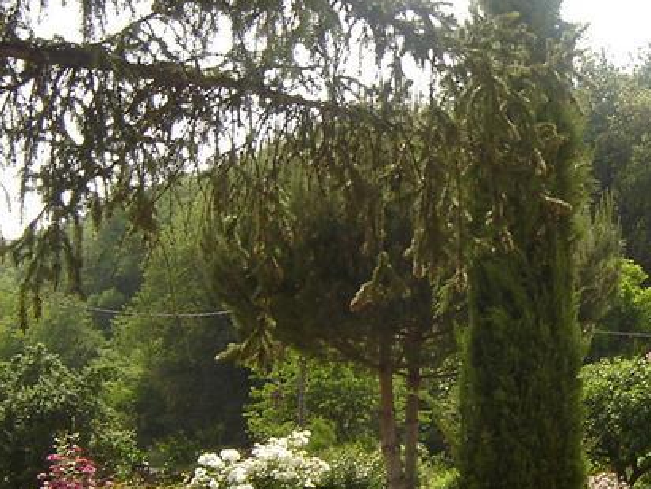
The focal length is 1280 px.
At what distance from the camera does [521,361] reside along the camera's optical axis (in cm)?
920

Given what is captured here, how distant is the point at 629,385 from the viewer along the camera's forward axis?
19.4 metres

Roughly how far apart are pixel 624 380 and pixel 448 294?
614 inches

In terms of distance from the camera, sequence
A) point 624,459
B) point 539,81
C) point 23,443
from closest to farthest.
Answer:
point 539,81 < point 624,459 < point 23,443

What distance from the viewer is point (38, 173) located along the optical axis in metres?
4.47

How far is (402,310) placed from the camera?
17120 mm

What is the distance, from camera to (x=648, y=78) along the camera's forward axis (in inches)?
1660

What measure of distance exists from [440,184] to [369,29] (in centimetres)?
60

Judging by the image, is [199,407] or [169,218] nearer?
[169,218]

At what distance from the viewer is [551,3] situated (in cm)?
1083

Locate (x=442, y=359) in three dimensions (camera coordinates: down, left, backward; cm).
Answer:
(164, -166, -1807)

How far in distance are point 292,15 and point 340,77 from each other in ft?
0.88

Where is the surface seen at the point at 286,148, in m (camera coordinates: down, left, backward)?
(-0.34, 0.13, -4.65)

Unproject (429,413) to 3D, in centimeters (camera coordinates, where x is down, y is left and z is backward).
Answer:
(201, -124, -1508)

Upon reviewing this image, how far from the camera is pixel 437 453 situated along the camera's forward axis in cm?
2821

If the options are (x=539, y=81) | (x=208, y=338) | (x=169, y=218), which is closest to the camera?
(x=169, y=218)

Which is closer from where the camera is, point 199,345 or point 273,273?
point 273,273

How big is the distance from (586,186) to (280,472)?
3.20 meters

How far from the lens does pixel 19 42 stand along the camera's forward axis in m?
4.34

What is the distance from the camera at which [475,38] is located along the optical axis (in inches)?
173

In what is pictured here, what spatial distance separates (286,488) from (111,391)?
2582 centimetres

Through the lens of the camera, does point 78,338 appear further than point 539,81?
Yes

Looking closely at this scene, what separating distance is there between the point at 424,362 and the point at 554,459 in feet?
29.7
